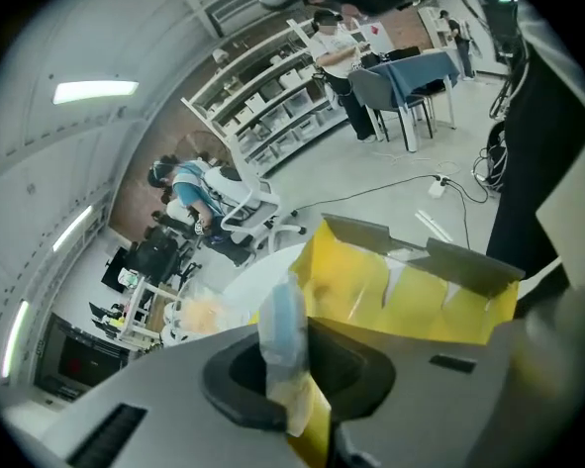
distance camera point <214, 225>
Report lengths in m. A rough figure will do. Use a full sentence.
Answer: From the viewpoint of this photo, point <214, 225> is 1.0 metres away.
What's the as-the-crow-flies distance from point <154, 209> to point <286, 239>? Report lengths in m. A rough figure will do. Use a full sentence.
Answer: Point <286, 239> lies at a distance from point <154, 209> of about 3.7 metres.
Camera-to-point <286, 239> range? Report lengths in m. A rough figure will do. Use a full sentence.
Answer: The camera's distance to point <286, 239> comes out to 1.3 metres.
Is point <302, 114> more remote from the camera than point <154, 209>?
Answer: no
